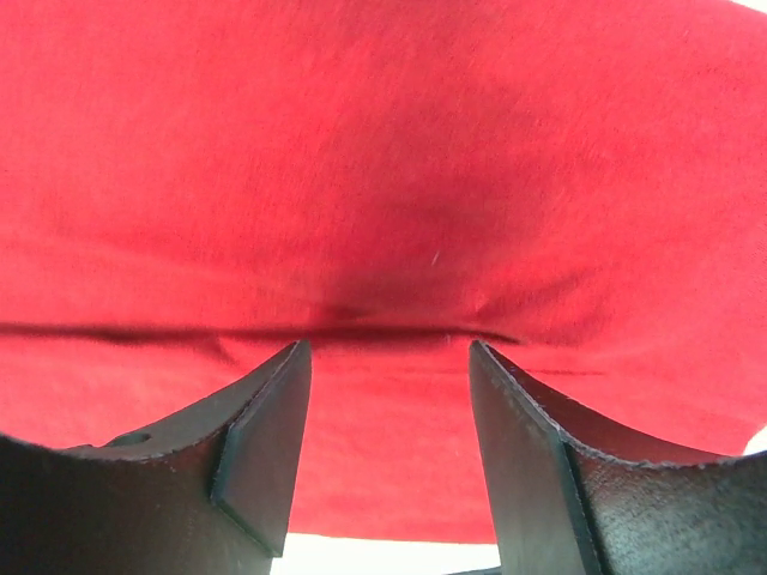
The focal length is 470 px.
<question>How far back from the lens is the red cloth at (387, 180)?
A. 2.7 centimeters
B. 28.4 centimeters
C. 12.9 centimeters
D. 5.9 centimeters</question>
<answer>C</answer>
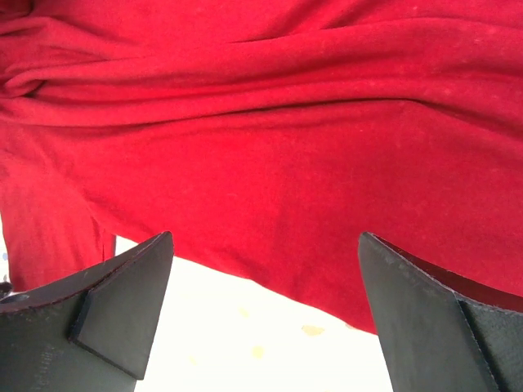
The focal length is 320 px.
<question>How far back from the lens is the red cloth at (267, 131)?
A. 48.1 centimeters
B. 23.5 centimeters</question>
<answer>B</answer>
